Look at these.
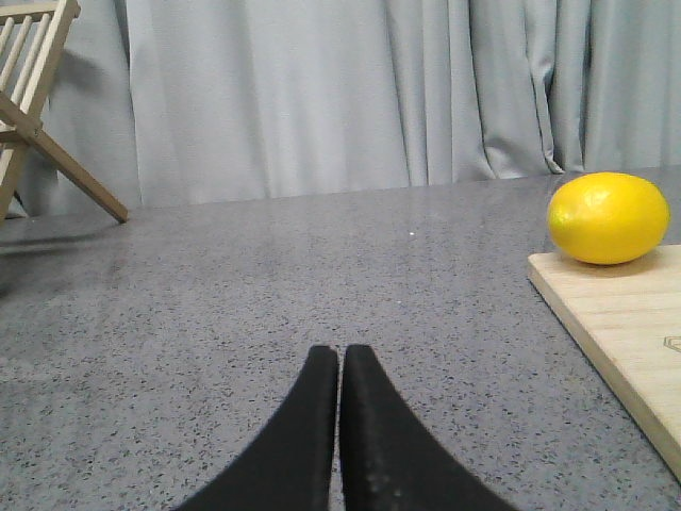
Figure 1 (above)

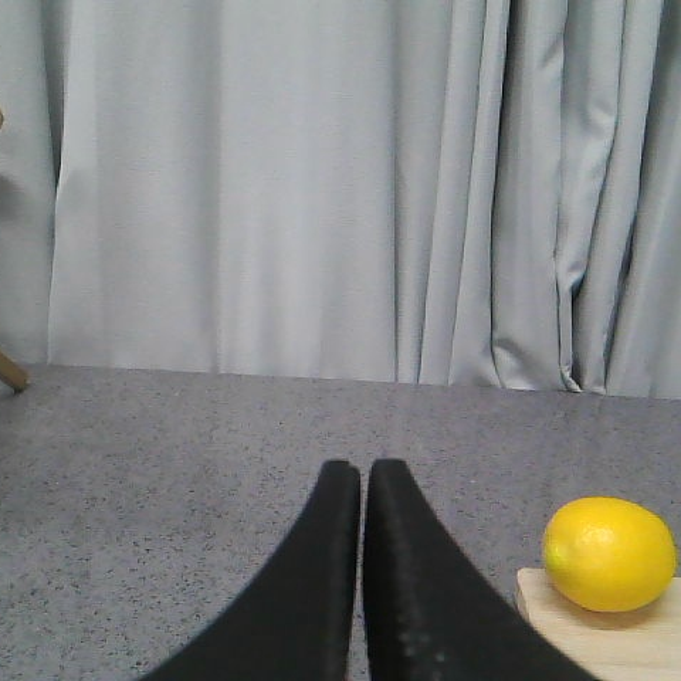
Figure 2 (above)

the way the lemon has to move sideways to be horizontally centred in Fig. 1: left.
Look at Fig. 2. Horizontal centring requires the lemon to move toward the left.
